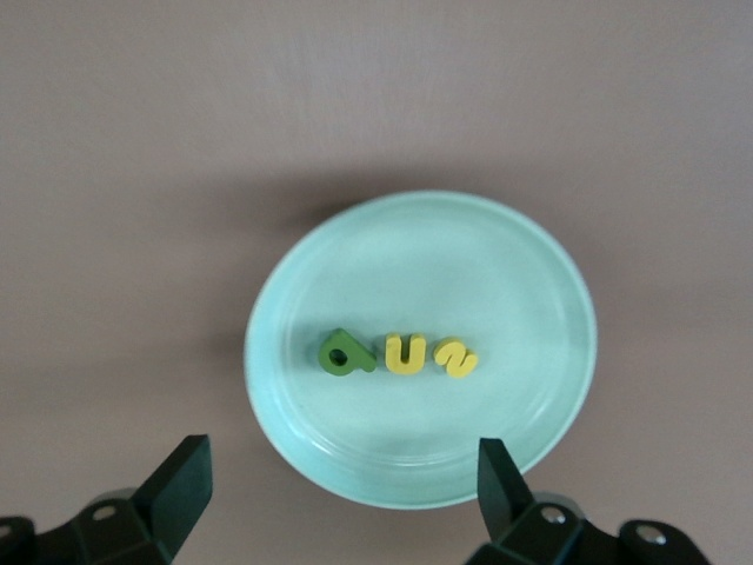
Input: What's the left-right separation from the fingertips to the green plate at 412,271?
Output: To line the gripper up with the green plate at 412,271, it needs to move 31 mm to the right.
Input: Tell me the along-axis distance from the gripper's tips to the green plate at 412,271.
Output: The approach depth from the fingertips to the green plate at 412,271 is about 104 mm.
Input: From the hand camera, give the green plate at 412,271's vertical offset from the gripper centerline.
Output: The vertical component of the green plate at 412,271's offset from the gripper axis, in the wrist image, is 56 mm up.
